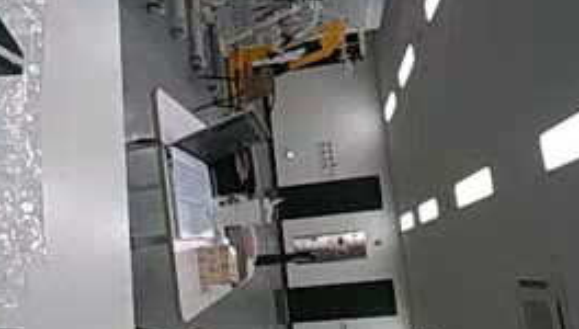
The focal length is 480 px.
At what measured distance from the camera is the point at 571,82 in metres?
3.27

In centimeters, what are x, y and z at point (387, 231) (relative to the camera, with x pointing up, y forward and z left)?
(-111.8, 805.4, -158.2)

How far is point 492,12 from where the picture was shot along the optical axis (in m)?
4.39

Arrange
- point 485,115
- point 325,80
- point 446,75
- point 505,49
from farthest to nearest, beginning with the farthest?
1. point 325,80
2. point 446,75
3. point 485,115
4. point 505,49

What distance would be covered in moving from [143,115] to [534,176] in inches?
117.27

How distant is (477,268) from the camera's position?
17.725ft

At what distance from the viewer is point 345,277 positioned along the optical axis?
26.590ft

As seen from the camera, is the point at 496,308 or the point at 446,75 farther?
the point at 446,75

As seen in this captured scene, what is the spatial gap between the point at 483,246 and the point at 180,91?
136.23 inches

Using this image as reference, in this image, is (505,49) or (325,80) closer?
(505,49)

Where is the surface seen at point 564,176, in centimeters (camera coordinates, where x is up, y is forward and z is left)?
(-9.1, 343.7, -183.8)

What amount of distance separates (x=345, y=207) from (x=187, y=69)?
4.42m

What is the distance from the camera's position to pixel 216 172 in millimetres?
1687

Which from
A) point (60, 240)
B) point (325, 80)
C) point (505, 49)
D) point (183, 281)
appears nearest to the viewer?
point (60, 240)

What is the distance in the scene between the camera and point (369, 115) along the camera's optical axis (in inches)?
316.32

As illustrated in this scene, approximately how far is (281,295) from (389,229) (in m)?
2.11

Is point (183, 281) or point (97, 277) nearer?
point (97, 277)

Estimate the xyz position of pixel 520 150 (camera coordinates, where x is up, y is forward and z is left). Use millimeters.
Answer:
(104, 4071, -1837)

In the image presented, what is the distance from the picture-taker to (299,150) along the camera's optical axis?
26.252ft

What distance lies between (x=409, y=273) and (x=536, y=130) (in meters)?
4.72

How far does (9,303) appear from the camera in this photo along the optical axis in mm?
323

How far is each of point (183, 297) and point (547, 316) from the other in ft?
11.72

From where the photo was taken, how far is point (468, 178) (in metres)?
5.39
